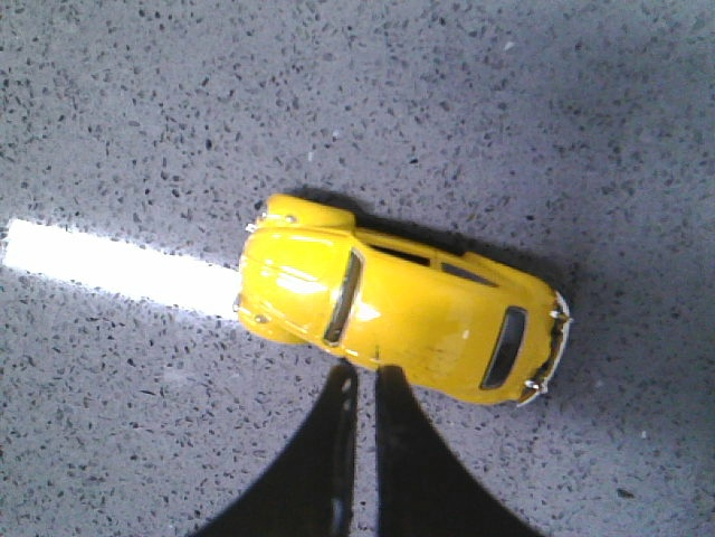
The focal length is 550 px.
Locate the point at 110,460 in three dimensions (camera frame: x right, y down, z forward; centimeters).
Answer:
(-9.3, 7.5, 20.5)

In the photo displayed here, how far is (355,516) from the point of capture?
203 millimetres

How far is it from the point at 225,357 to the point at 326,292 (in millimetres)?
58

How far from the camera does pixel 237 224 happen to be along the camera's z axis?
0.196 m

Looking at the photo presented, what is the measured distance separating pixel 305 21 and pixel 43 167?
0.106m

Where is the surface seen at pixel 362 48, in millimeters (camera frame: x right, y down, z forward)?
(0, -71, 189)

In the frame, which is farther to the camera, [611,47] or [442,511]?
[611,47]

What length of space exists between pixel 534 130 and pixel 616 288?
0.062 m

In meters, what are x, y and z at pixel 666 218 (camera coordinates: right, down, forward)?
(0.104, -0.013, 0.189)

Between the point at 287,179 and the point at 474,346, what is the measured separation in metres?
0.087

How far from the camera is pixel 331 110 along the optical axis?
0.191 m

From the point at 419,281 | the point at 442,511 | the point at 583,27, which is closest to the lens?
the point at 442,511

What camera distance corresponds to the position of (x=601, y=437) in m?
0.197

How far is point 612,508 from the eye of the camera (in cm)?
19.9

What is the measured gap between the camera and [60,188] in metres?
0.196

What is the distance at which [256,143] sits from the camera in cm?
19.3

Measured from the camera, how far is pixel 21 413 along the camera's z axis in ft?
0.670

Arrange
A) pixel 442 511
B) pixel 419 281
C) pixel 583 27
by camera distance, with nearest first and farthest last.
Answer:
pixel 442 511 → pixel 419 281 → pixel 583 27

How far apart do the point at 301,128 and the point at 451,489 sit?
14.6 cm

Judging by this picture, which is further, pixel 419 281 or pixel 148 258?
pixel 148 258

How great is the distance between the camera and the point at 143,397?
20.2cm

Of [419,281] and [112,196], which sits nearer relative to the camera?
[419,281]

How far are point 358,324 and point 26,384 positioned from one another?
0.132 meters
